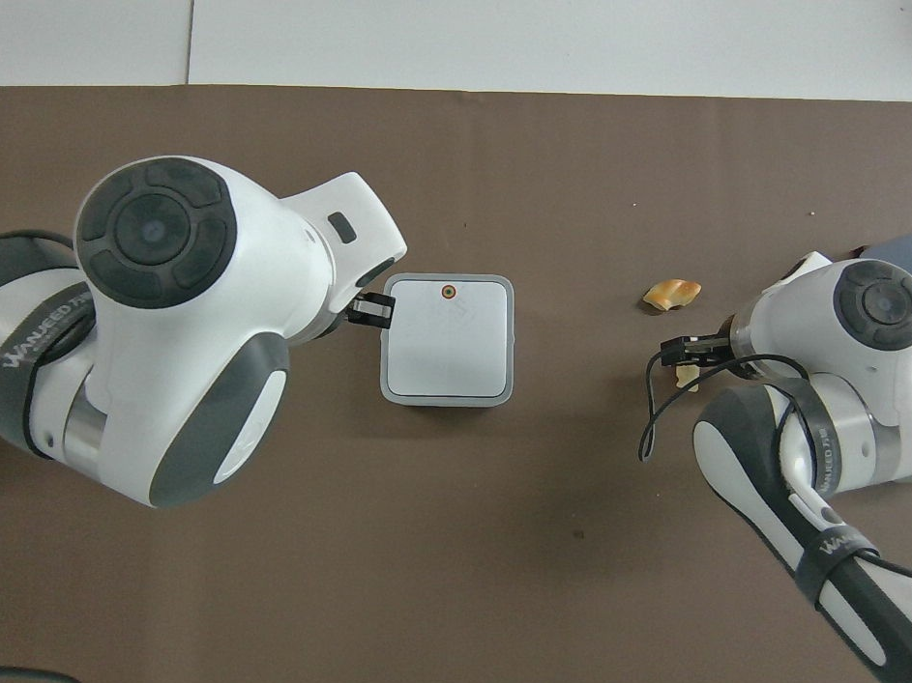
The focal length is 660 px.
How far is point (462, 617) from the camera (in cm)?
83.2
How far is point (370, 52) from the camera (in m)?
0.94
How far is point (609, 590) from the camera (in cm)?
84.5
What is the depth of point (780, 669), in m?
0.83
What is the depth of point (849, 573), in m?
0.42
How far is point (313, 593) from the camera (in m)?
0.83
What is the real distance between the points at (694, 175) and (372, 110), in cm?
45.7
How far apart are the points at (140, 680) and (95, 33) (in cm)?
87.0
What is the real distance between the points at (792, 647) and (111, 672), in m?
0.84
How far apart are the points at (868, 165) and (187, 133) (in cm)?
95.0
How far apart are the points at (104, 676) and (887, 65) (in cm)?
132.1
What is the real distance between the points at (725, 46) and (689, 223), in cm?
26.9
